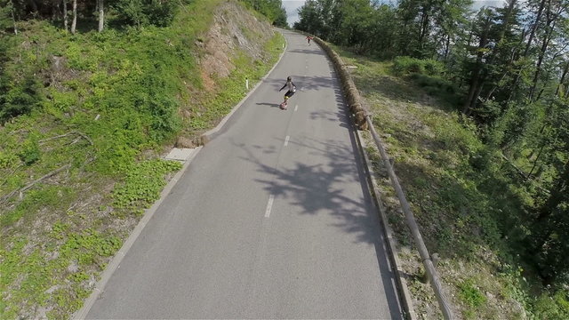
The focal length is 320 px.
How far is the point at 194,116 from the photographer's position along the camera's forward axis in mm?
15930

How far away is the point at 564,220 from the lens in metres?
12.6

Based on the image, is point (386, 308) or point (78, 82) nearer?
point (386, 308)

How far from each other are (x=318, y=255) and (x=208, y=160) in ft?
20.6

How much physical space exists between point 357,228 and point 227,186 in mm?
4628

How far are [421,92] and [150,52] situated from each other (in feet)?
68.8

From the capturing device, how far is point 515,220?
535 inches

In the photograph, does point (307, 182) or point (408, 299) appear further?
point (307, 182)

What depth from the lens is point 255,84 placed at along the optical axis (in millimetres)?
22766

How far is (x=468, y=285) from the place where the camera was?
326 inches

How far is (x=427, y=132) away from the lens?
58.9 feet

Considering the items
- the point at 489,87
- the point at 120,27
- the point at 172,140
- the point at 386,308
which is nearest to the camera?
the point at 386,308

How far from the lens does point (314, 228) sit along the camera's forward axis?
9.30 metres

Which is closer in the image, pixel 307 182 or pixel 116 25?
pixel 307 182

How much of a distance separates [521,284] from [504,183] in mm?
7525

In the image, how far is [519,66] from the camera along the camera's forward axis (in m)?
21.3

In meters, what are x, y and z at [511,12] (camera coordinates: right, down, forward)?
(16.54, -10.78, 22.95)

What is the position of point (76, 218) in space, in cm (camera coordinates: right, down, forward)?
(-590, 166, 896)

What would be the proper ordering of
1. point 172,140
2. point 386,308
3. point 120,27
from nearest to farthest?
1. point 386,308
2. point 172,140
3. point 120,27

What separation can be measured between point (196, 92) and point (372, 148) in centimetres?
979

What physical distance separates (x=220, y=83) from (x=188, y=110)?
460cm

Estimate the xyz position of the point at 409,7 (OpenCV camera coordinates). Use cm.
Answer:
(1462, -1785, 3691)

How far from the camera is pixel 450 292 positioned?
795cm
